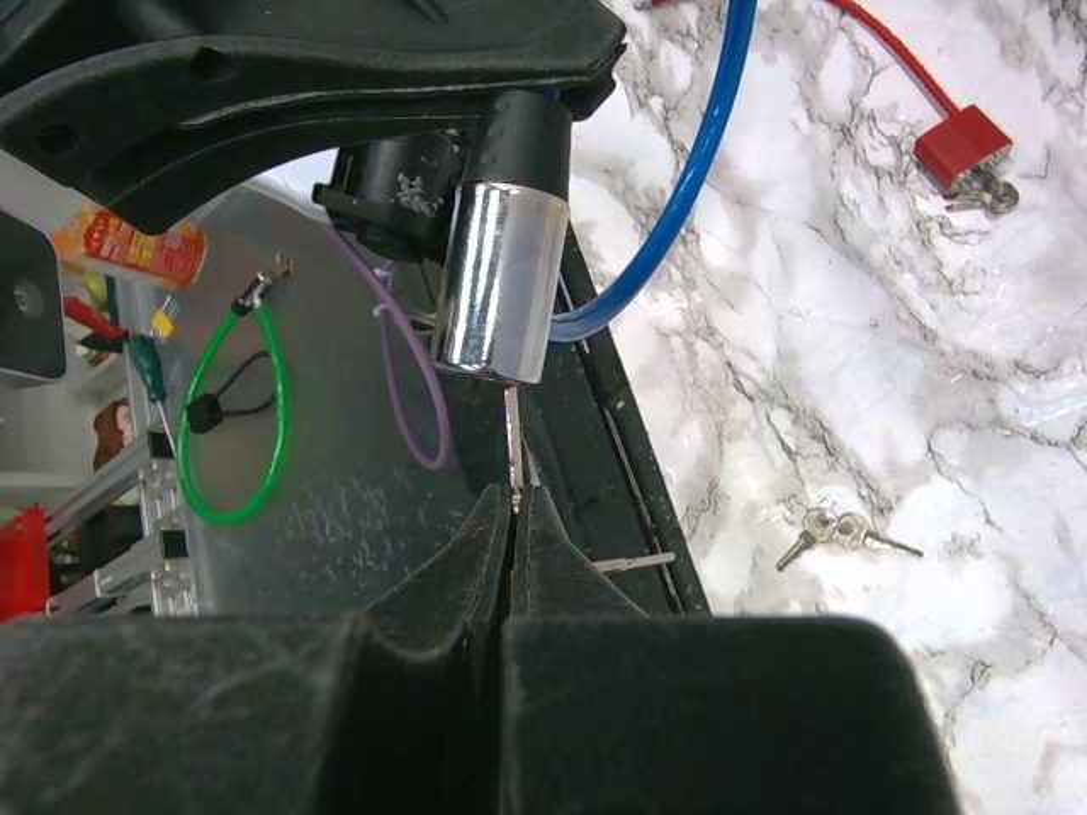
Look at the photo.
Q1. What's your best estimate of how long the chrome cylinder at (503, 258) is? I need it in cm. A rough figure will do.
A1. 4 cm

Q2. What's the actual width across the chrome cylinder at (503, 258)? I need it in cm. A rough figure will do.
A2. 2 cm

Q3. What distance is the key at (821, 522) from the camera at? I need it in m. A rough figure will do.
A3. 0.37 m

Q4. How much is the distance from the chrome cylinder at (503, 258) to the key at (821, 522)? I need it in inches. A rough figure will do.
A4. 12 in

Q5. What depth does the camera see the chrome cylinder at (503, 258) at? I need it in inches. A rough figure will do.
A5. 5 in

